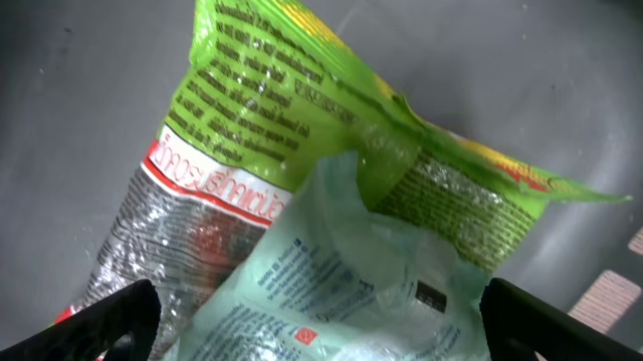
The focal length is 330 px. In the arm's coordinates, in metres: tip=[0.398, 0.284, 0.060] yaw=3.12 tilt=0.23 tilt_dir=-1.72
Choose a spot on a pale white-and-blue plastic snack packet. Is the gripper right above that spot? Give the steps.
Pale white-and-blue plastic snack packet: at (352, 289)
Spot straight below the gripper: (319, 296)
Gap right in the picture ≈ 0.009 m
Gap up in the picture ≈ 0.008 m
Picture right, in the arm's axes = (cos(yaw), sin(yaw)) = (cos(3.12), sin(3.12)) = (-1.000, 0.022)
Picture up, in the arm's axes = (-sin(yaw), cos(yaw)) = (-0.022, -1.000)
Move = gap right × picture right + gap up × picture up = 0.009 × (-1.000, 0.022) + 0.008 × (-0.022, -1.000) = (-0.009, -0.008) m
Target = tip + move = (0.398, 0.284) + (-0.009, -0.008) = (0.389, 0.276) m
Distance to move = √((-0.009)² + (-0.008)²) = 0.012 m
Lined up (within 0.02 m)? 0.012 < 0.02, so yes
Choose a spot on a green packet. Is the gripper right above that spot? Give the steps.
Green packet: at (323, 116)
Spot straight below the gripper: (319, 296)
Gap right in the picture ≈ 0.001 m
Gap up in the picture ≈ 0.051 m
Picture right, in the arm's axes = (cos(yaw), sin(yaw)) = (cos(3.12), sin(3.12)) = (-1.000, 0.022)
Picture up, in the arm's axes = (-sin(yaw), cos(yaw)) = (-0.022, -1.000)
Move = gap right × picture right + gap up × picture up = 0.001 × (-1.000, 0.022) + 0.051 × (-0.022, -1.000) = (-0.002, -0.051) m
Target = tip + move = (0.398, 0.284) + (-0.002, -0.051) = (0.396, 0.233) m
Distance to move = √((-0.002)² + (-0.051)²) = 0.051 m
Lined up (within 0.02 m)? 0.051 ≥ 0.02, so no
